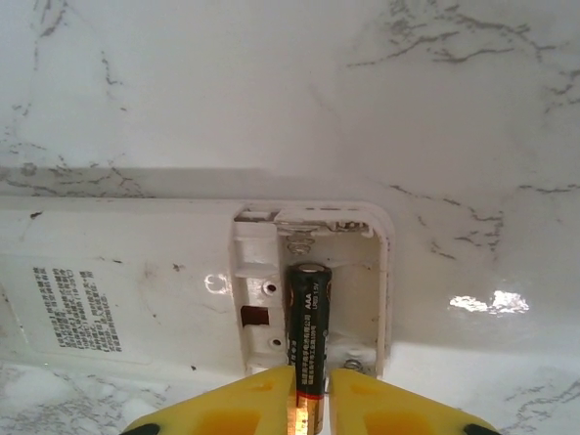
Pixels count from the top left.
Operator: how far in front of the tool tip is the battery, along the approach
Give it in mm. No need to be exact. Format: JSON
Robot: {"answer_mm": 6}
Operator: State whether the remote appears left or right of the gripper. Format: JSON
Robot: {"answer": "left"}
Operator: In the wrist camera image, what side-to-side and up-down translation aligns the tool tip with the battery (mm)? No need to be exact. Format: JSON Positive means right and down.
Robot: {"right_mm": -1, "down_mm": -14}
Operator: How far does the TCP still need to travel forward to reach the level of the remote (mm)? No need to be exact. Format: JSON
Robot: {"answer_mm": 12}
